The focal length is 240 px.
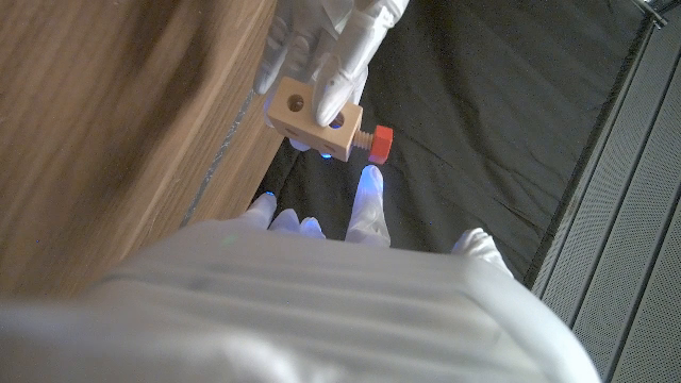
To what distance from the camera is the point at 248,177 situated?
1.679ft

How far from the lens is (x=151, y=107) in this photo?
0.699 feet

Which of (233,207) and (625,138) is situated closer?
(233,207)

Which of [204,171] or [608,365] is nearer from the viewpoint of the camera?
[204,171]

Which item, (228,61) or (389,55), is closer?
(228,61)

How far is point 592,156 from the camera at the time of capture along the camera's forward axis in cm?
73.1

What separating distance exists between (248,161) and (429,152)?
0.484 m

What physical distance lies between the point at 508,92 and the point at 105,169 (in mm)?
895

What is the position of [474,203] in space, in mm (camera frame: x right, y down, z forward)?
(376, 11, 690)

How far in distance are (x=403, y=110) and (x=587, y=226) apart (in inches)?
50.83

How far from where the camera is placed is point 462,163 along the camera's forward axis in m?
0.688

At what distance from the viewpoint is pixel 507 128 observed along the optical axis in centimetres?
70.3

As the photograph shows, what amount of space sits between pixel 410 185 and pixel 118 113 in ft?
1.988

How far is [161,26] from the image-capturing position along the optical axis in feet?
0.615

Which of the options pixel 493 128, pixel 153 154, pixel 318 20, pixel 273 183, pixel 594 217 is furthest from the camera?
pixel 594 217

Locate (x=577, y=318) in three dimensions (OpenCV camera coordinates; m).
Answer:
(1.166, 0.553, 1.188)

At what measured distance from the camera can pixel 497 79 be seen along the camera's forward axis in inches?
27.61

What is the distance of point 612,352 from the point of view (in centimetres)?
110.4

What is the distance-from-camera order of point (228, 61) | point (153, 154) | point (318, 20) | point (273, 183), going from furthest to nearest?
point (273, 183) → point (228, 61) → point (153, 154) → point (318, 20)

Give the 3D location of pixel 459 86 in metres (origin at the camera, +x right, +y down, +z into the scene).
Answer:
(0.333, -0.304, 0.690)

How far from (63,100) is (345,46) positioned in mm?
183

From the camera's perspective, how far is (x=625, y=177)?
124.0 centimetres

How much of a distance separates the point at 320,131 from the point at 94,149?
17.9cm
